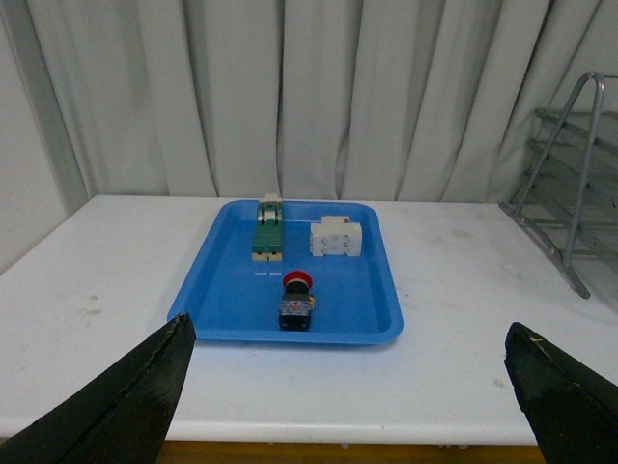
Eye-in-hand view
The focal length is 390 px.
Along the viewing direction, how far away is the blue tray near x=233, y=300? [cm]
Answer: about 50.3 cm
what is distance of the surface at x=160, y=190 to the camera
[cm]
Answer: about 73.0 cm
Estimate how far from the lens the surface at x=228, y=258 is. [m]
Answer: about 0.582 m
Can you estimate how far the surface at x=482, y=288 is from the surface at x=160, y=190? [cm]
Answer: about 58.0 cm
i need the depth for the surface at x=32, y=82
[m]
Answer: about 0.607 m
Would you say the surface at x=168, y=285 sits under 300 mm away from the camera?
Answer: no
